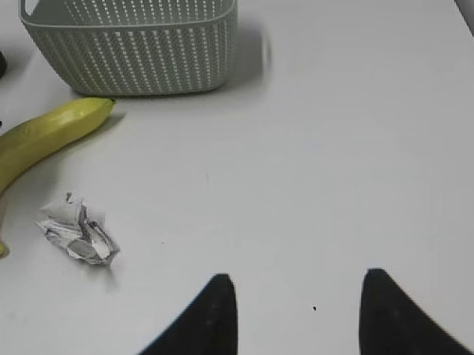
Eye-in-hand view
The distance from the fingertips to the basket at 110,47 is 413 millimeters.
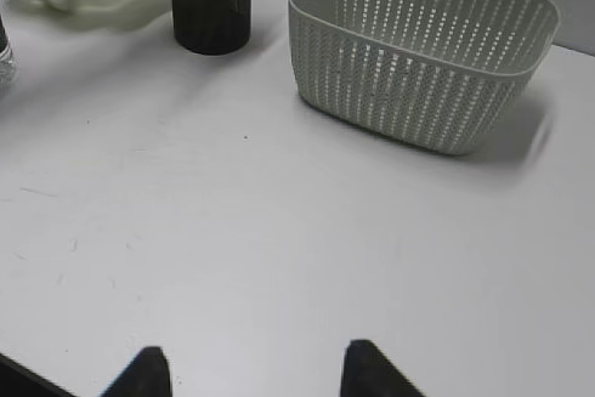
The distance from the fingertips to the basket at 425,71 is 398 millimeters.
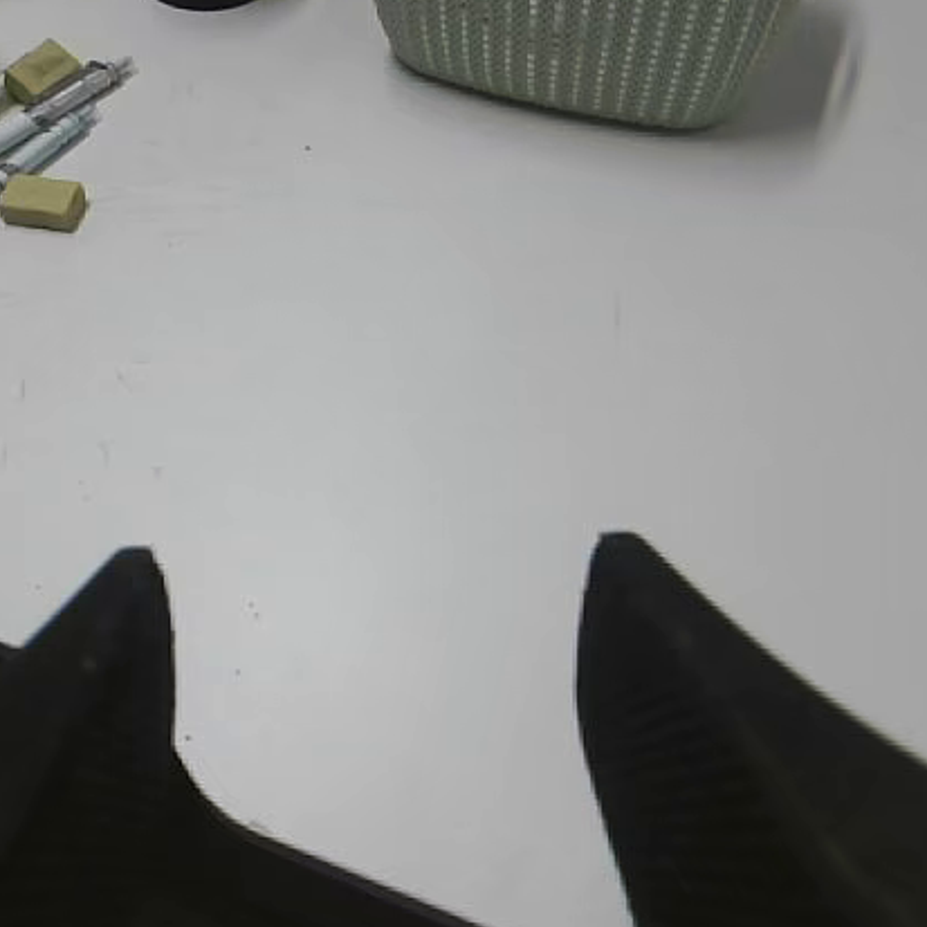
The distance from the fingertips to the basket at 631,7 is 398 millimeters.
